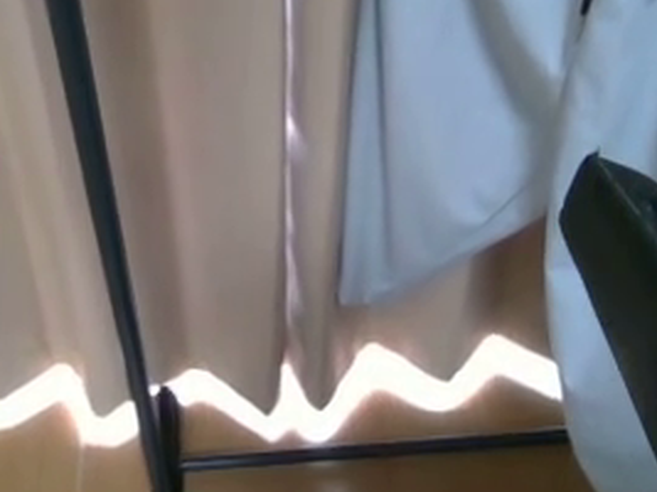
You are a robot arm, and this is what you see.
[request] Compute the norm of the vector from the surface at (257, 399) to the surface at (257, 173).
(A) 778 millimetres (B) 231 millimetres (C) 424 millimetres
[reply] (C)
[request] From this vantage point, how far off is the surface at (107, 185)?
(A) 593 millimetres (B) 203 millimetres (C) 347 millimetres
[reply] (A)
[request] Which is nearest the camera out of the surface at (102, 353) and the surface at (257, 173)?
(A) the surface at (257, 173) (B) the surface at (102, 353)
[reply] (A)
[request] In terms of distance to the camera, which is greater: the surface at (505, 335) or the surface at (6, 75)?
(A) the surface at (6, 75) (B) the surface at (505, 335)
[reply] (B)
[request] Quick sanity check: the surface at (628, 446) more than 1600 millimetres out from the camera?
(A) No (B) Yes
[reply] (A)
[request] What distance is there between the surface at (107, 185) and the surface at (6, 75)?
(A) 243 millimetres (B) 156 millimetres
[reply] (A)
